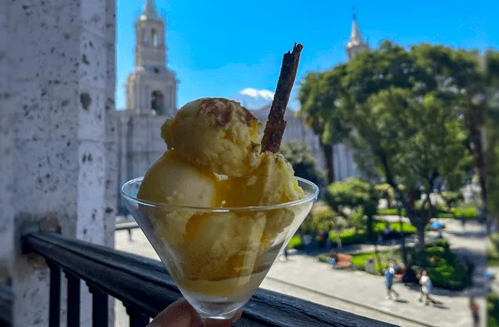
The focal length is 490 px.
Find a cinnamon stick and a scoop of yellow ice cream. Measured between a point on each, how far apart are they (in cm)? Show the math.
Cinnamon stick: at (281, 101), depth ≈ 27.7 cm
Scoop of yellow ice cream: at (215, 136), depth ≈ 27.1 cm
Difference in the image plane ≈ 4.2 cm
Depth difference = 27.7 − 27.1 = 0.6 cm
Distance = √(difference in the image plane² + depth difference²) = √(4.2² + 0.6²) = 4.2 cm
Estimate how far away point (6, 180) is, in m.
0.36
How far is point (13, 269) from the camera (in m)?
0.35
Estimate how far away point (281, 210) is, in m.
0.27
